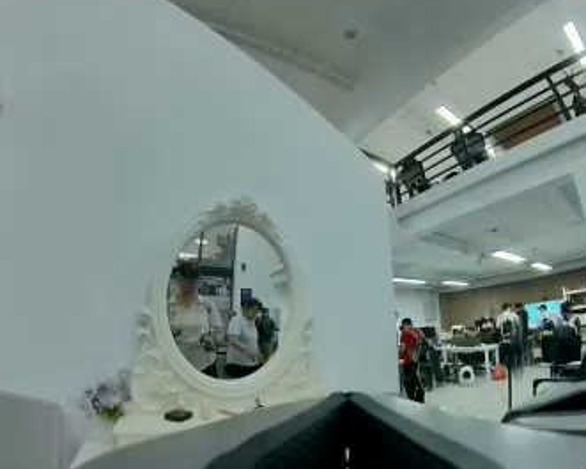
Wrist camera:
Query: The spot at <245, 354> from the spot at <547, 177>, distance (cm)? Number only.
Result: 309.8
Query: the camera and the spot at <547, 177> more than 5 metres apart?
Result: no
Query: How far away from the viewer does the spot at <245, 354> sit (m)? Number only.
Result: 0.907
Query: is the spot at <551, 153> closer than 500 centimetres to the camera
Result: yes
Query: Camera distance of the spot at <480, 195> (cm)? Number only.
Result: 264.2
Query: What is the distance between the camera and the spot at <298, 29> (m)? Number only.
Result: 3.970
